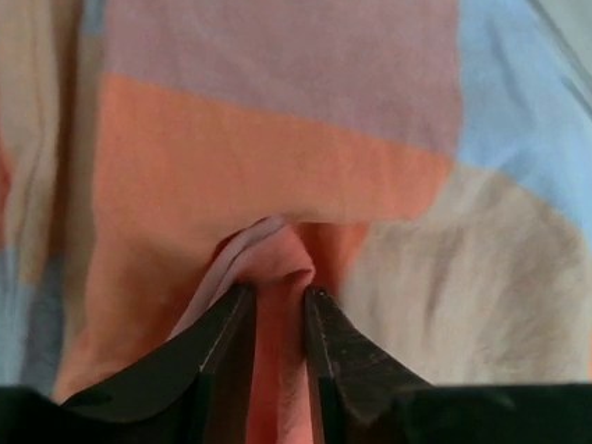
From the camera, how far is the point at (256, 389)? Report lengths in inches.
~5.7 inches
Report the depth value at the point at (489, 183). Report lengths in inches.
~6.0 inches
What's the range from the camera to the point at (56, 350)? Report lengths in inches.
~6.2 inches
